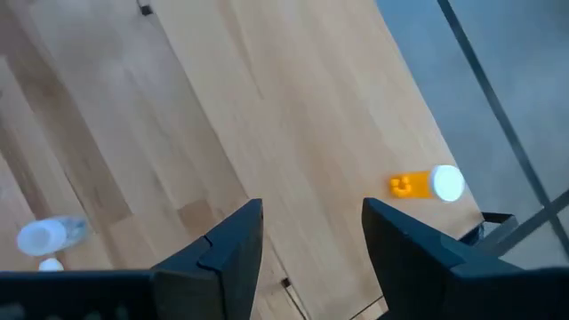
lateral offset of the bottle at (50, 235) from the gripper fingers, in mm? Left: 236 millimeters
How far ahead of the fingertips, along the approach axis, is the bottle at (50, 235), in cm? 12.8 centimeters
